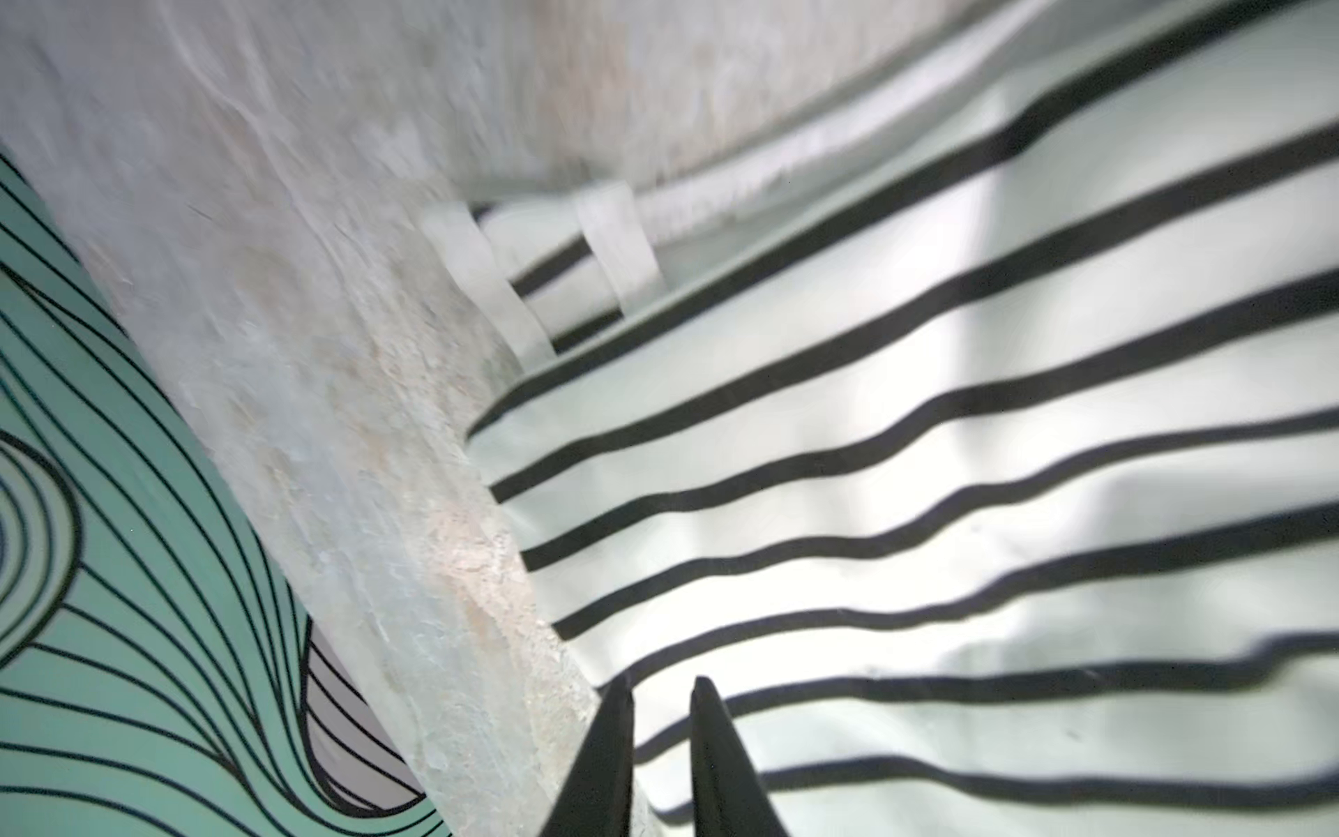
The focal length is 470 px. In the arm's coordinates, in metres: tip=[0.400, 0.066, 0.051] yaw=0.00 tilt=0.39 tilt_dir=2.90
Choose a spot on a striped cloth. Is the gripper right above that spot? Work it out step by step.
Striped cloth: at (942, 434)
Where the gripper would land: (713, 573)
Gap right in the picture ≈ 0.045 m
Gap up in the picture ≈ 0.046 m
Picture right, in the arm's axes = (cos(yaw), sin(yaw)) = (cos(0.00), sin(0.00)) = (1.000, 0.000)
Picture up, in the arm's axes = (-sin(yaw), cos(yaw)) = (0.000, 1.000)
Move = gap right * picture right + gap up * picture up = 0.045 * (1.000, 0.000) + 0.046 * (0.000, 1.000) = (0.045, 0.046) m
Target = tip + move = (0.400, 0.066) + (0.045, 0.046) = (0.445, 0.112) m
Length of the move = sqrt(0.045^2 + 0.046^2) = 0.064 m
Lined up (within 0.02 m)? 0.064 >= 0.02, so no
